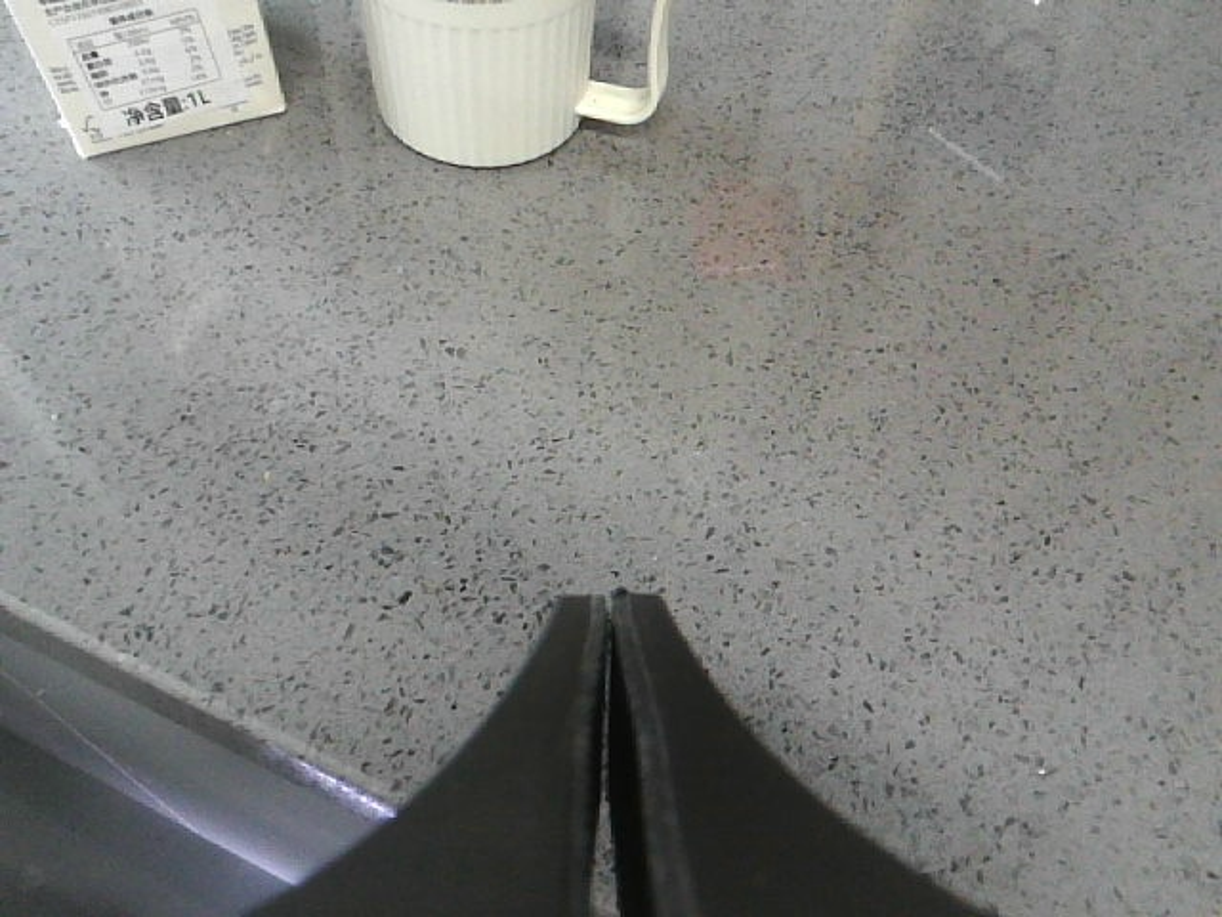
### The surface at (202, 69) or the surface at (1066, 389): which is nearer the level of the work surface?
The surface at (1066, 389).

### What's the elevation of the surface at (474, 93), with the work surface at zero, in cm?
3.1cm.

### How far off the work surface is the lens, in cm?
21.8cm.

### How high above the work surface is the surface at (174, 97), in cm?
1.5cm.

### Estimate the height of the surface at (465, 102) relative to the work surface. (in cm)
2.8cm.

